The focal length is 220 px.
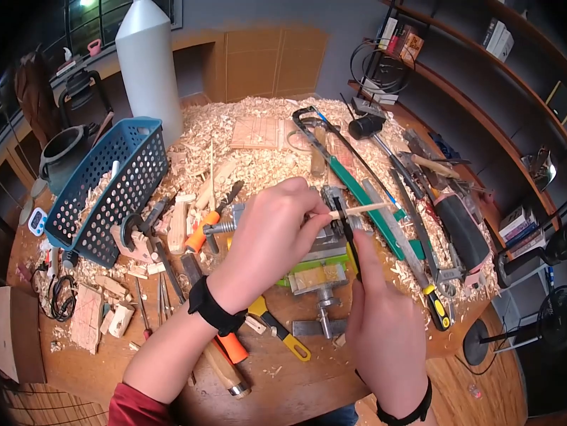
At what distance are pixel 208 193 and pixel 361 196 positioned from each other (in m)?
0.292

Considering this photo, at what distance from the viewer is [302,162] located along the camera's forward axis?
1.495ft

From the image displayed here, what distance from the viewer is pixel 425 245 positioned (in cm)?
38.3

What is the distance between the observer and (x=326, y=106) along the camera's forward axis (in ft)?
2.126

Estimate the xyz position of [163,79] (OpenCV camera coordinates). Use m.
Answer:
(-0.266, -0.303, 0.364)

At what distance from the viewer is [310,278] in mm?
300

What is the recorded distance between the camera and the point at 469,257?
0.364 meters

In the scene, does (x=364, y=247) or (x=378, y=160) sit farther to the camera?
(x=378, y=160)

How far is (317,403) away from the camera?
0.774 feet

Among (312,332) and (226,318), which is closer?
(226,318)

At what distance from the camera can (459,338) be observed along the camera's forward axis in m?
0.301

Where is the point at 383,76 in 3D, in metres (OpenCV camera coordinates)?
(0.815, -1.190, 1.449)

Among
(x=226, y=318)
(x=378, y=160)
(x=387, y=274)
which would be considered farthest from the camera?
(x=378, y=160)

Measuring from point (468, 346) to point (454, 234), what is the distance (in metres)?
1.160

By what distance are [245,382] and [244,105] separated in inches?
26.46

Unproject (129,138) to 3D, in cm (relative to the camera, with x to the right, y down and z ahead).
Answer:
(-34.4, -17.6, 37.9)

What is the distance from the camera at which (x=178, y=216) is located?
35.9 centimetres

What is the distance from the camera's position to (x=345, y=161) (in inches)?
18.70

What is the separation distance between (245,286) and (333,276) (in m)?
0.168

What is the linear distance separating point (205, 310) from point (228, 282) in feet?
0.115

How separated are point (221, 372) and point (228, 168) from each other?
1.195ft

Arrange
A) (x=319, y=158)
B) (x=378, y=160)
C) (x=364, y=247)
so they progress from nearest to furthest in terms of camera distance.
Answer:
(x=364, y=247) < (x=319, y=158) < (x=378, y=160)

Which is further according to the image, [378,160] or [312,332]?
[378,160]
